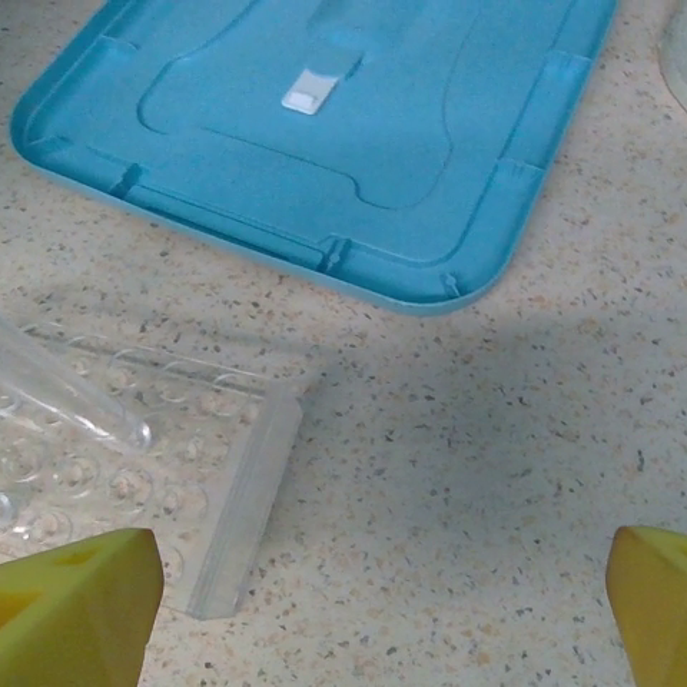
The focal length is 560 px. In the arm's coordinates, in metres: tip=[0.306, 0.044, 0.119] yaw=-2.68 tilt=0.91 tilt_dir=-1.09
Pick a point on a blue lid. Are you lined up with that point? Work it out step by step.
Blue lid: at (361, 143)
Spot straight below the gripper: (391, 589)
Error right in the image ≈ -0.010 m
Error up in the image ≈ 0.191 m
Image right, in the arm's axes = (cos(yaw), sin(yaw)) = (cos(-2.68), sin(-2.68)) = (-0.895, -0.445)
Image up, in the arm's axes = (-sin(yaw), cos(yaw)) = (0.445, -0.895)
Move = error right * image right + error up * image up = -0.010 * (-0.895, -0.445) + 0.191 * (0.445, -0.895) = (0.094, -0.166) m
Goal = tip + move = (0.306, 0.044) + (0.094, -0.166) = (0.400, -0.122) m
Distance to move = sqrt(0.094^2 + (-0.166)^2) = 0.191 m
Lined up (within 0.02 m)? 0.191 >= 0.02, so no
